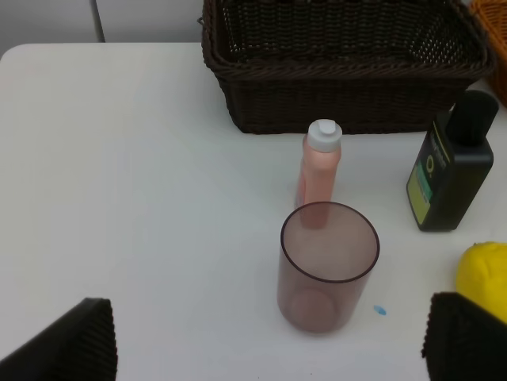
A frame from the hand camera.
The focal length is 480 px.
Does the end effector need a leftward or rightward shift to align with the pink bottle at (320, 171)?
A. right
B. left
A. right
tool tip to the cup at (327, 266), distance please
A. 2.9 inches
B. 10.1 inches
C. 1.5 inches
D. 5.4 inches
B. 10.1 inches
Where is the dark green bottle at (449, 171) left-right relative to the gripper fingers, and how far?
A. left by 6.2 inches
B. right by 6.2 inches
B. right by 6.2 inches
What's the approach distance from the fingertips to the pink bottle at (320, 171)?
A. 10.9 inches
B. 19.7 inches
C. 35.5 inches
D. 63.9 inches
A. 10.9 inches
